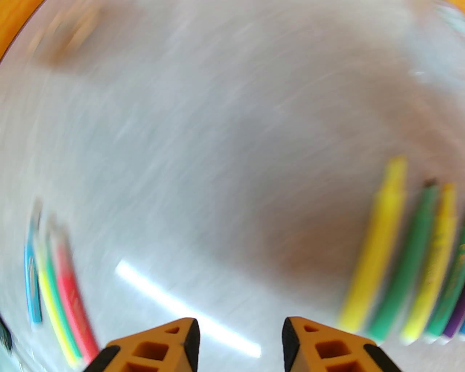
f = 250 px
If you stood in front of the camera facing into its lens, which hand would be on the side of the green pen at (407, 269): right or left?
left
If y grows downward from the top of the photo, does the green pen at (407, 269) have a bigger y than the yellow marker at (386, 213)?
yes
